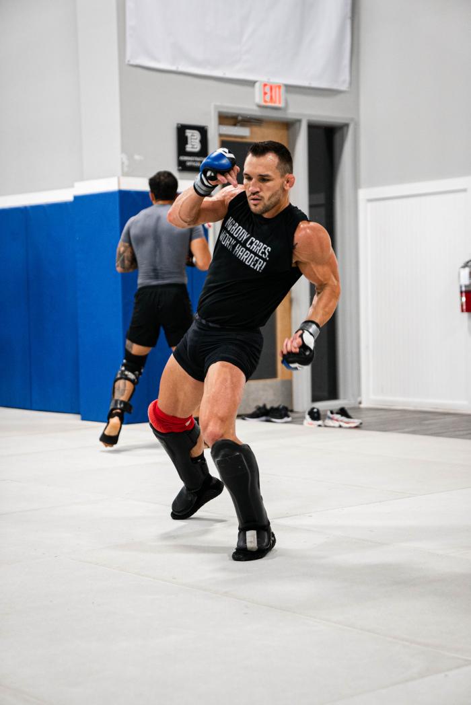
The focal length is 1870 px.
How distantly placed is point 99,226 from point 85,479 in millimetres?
5831

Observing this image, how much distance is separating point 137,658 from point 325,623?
87cm

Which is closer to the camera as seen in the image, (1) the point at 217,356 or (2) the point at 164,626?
(2) the point at 164,626

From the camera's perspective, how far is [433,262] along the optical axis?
19018 mm

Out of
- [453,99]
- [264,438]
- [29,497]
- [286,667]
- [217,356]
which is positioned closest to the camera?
[286,667]

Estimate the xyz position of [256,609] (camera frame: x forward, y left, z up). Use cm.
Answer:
(676, -8, -93)

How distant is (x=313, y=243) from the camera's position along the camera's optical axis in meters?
8.53

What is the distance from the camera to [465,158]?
60.6 ft

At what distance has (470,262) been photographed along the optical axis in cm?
1818

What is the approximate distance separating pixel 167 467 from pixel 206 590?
5682 mm

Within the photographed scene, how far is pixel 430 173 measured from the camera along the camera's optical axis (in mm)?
19062

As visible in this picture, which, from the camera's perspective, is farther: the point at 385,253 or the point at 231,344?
the point at 385,253

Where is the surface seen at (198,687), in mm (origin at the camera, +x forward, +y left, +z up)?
(5373, 105, -962)

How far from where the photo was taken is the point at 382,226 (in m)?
20.0

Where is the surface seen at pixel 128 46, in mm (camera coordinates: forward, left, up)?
(17109, 980, 2799)

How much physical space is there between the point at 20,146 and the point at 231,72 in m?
2.84

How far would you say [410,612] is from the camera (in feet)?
21.8

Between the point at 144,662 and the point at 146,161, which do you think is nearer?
the point at 144,662

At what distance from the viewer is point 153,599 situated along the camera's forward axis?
277 inches

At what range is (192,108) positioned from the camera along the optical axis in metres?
18.2

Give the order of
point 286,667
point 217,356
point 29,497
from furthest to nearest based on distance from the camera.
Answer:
1. point 29,497
2. point 217,356
3. point 286,667

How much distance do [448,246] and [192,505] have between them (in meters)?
9.55

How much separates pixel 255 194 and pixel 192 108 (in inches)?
383
